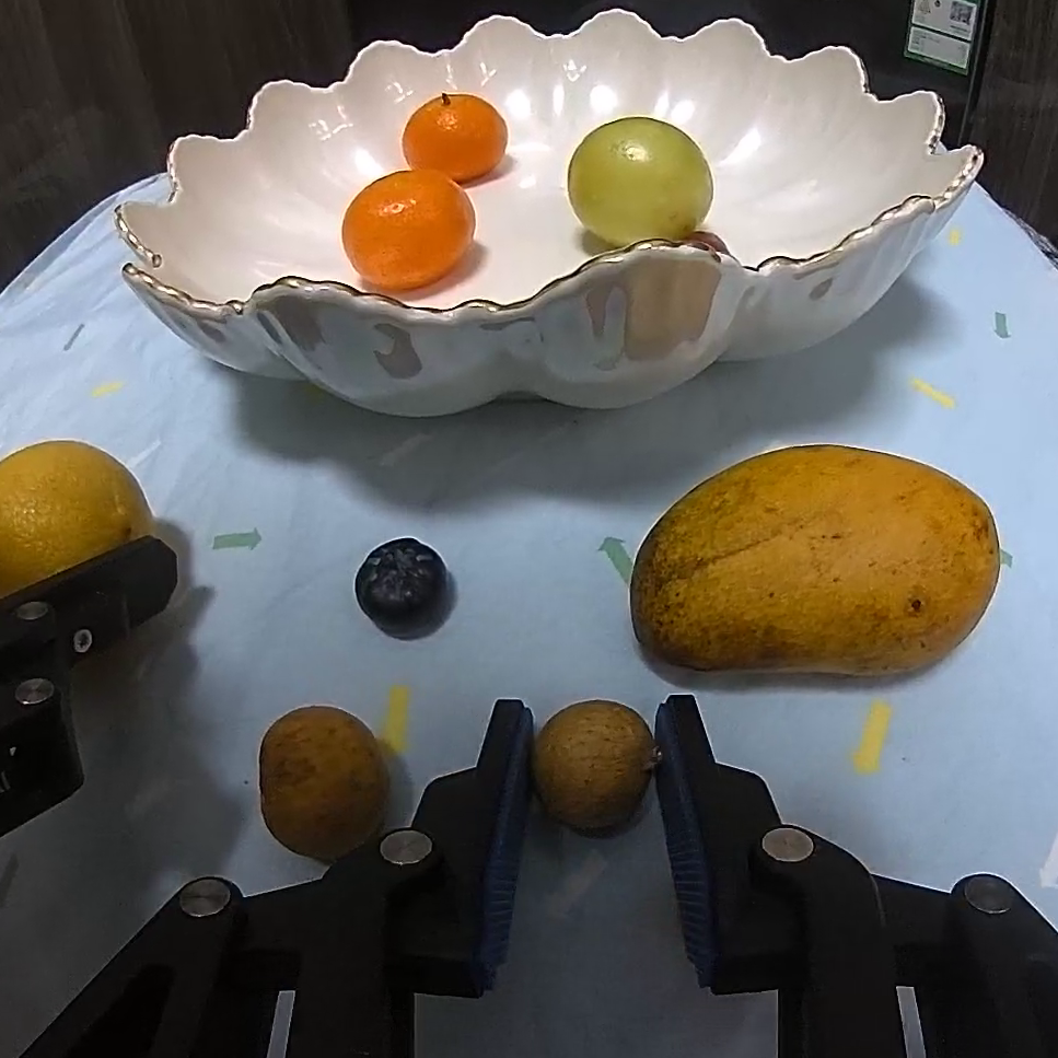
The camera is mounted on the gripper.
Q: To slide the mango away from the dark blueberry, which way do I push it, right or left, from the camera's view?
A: right
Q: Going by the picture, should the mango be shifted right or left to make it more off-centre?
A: right
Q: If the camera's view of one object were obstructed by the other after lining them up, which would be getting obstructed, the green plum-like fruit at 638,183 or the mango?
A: the green plum-like fruit
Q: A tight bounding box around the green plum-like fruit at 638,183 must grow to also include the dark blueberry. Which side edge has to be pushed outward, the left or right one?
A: left
